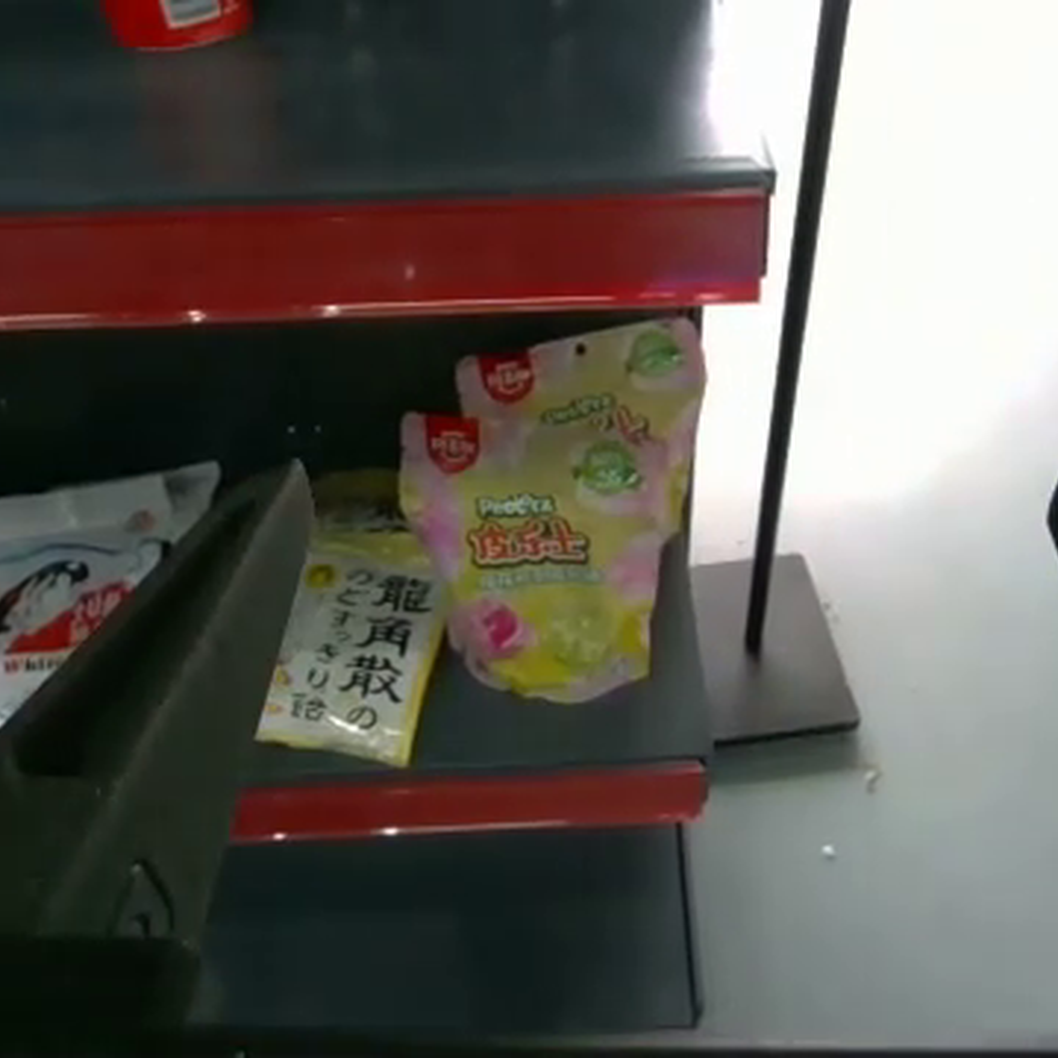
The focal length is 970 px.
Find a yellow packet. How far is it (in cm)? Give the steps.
Location: (530, 498)
Edges: (431, 554), (657, 567)
Size in pixels = √((657 - 431)² + (567 - 554)²) = 226 px
True size ≈ 14.8 cm
Distance = focal length × true size / size in pixels = 970 × 14.8 / 226 = 63.5 cm
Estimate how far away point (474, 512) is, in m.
0.615
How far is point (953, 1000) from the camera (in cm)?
104.5
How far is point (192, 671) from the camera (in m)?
0.090
